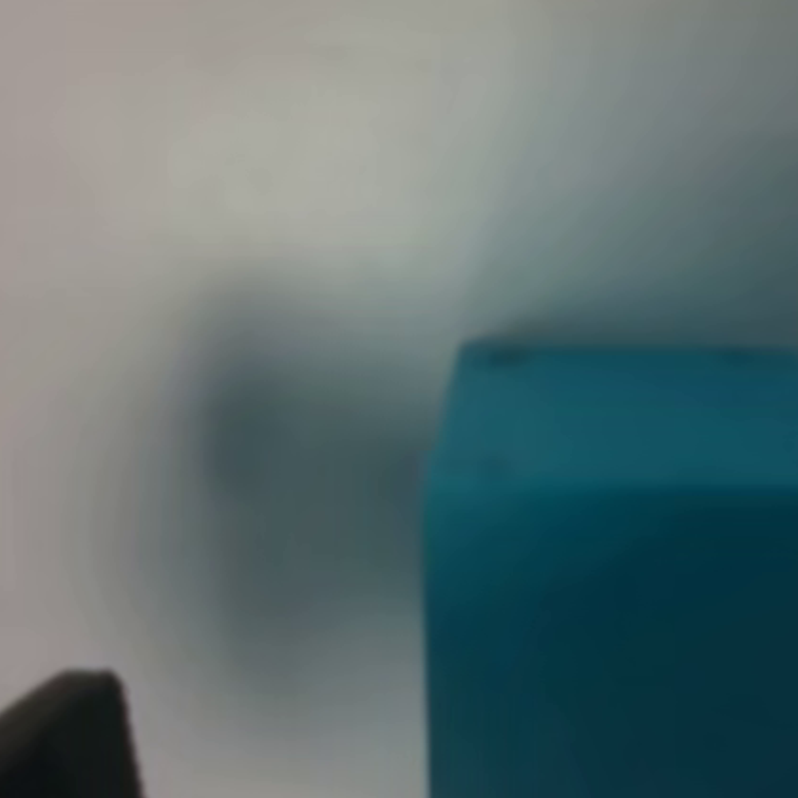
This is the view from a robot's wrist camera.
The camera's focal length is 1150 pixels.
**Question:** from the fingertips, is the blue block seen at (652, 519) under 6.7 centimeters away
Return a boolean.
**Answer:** True

